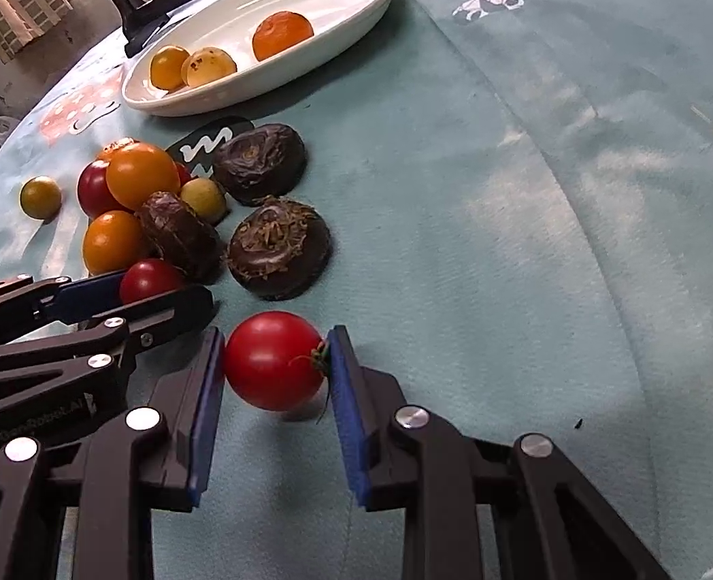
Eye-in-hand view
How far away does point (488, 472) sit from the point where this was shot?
~75 mm
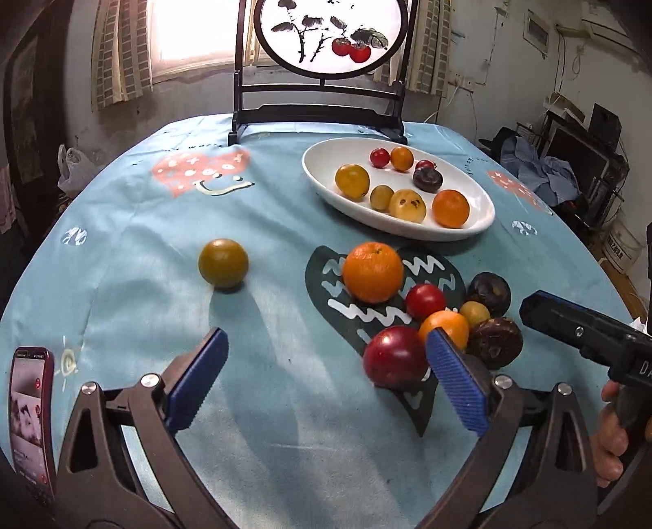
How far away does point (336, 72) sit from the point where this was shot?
~402 mm
